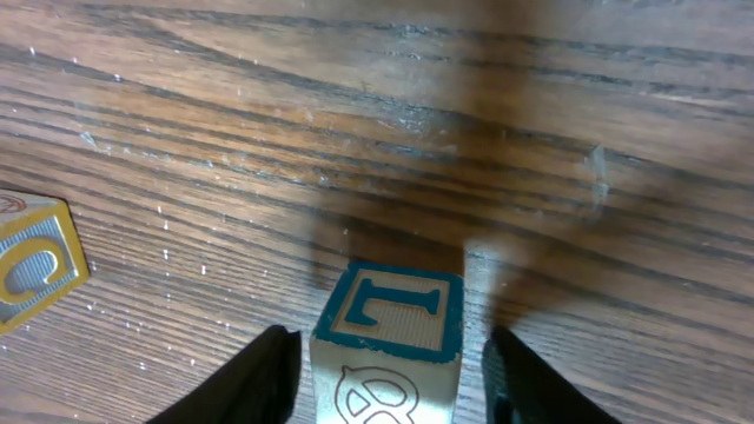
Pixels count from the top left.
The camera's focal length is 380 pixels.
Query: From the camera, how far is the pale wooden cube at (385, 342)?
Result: 7.5 cm
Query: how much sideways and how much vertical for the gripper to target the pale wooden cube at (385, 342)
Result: 0.2 cm right, then 1.7 cm up
